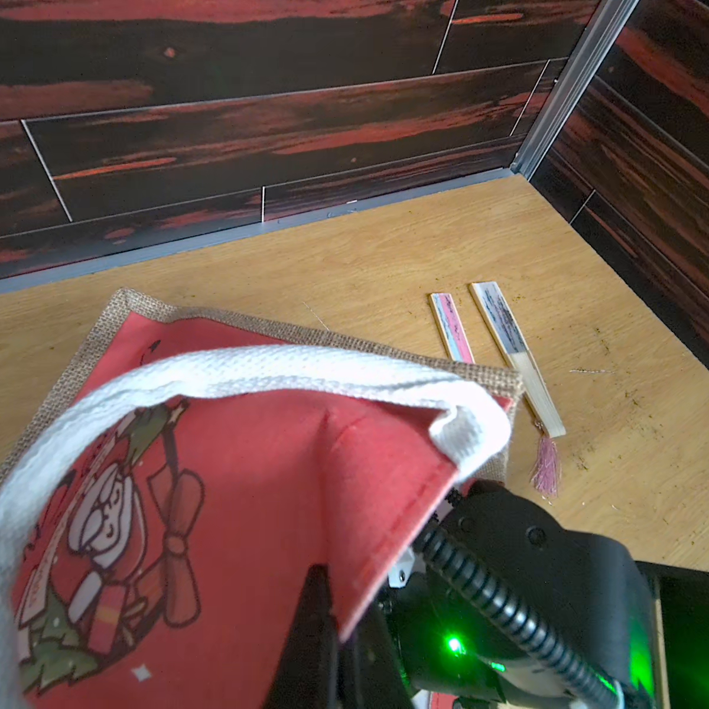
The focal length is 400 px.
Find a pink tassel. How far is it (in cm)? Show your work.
Position in the image: (547, 466)
Edge pixels: (542, 494), (551, 438)
Size in pixels = sqrt((551 - 542)^2 + (494 - 438)^2) = 57 px
Real size: about 6.1 cm
Distance = focal length * real size / size in pixels = 400 * 6.1 / 57 = 42.8 cm
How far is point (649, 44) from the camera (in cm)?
52.4
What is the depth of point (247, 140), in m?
0.446
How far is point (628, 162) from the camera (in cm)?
58.5
